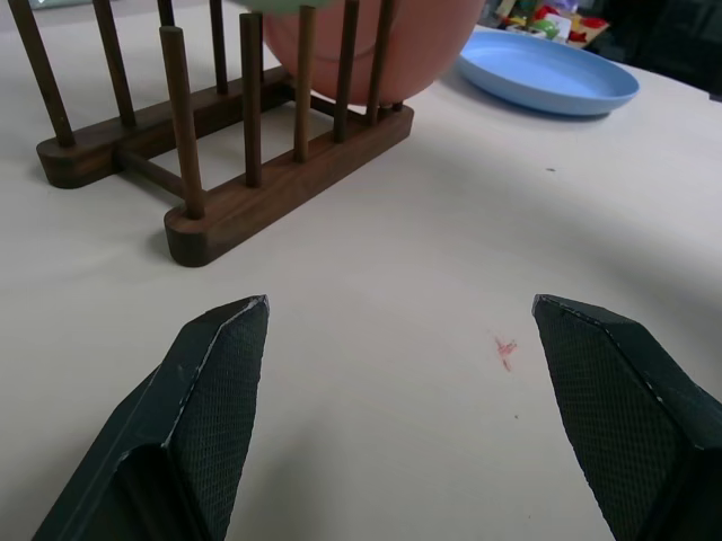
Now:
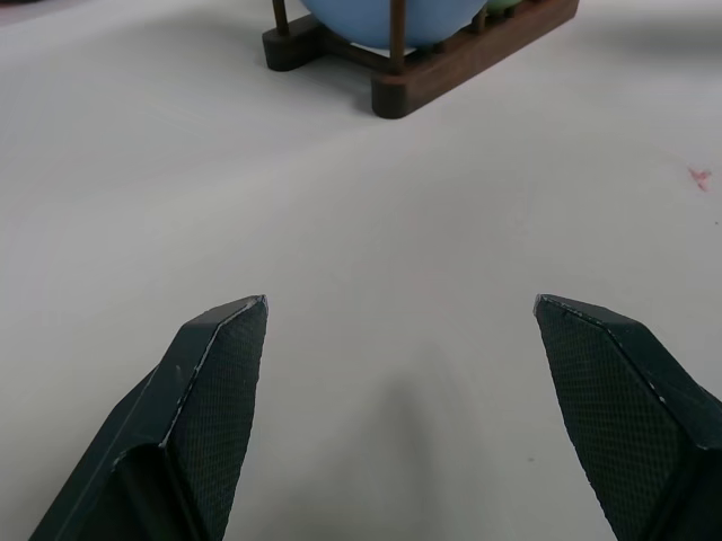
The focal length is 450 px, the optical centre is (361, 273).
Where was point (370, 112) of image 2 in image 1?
[167, 256]
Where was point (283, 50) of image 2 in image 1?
[68, 164]
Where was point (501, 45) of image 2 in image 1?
[328, 173]
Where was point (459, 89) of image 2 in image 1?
[278, 224]
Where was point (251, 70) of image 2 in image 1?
[24, 185]
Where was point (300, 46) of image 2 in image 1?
[93, 161]
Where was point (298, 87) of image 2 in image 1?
[83, 213]
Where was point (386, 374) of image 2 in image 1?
out of view
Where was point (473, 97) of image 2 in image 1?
[291, 236]
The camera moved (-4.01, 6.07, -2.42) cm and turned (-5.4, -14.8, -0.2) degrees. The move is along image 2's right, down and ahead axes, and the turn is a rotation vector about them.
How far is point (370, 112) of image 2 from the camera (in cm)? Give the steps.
Match in image 1: (167, 256)
Lens distortion: small
With the camera's turn undone = (167, 256) rotated by (5.4, 14.8, 0.2) degrees = (293, 215)
Disparity in y = 215 - 112 = 103 px
Pixels from centre = 215 - 273 = -58 px
Depth = (focal length * move down - pixels from centre * move ahead) / disparity = (450 * 6.07 - (-58) * (-2.42)) / 103 = (2731.5 - 140.36) / 103 = 2591.14 / 103 = 25.2 cm
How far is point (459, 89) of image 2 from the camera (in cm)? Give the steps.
Match in image 1: (278, 224)
Lens distortion: small
With the camera's turn undone = (278, 224) rotated by (5.4, 14.8, 0.2) degrees = (395, 181)
Disparity in y = 181 - 89 = 92 px
Pixels from centre = 181 - 273 = -92 px
Depth = (focal length * move down - pixels from centre * move ahead) / disparity = (450 * 6.07 - (-92) * (-2.42)) / 92 = (2731.5 - 222.64) / 92 = 2508.86 / 92 = 27.3 cm
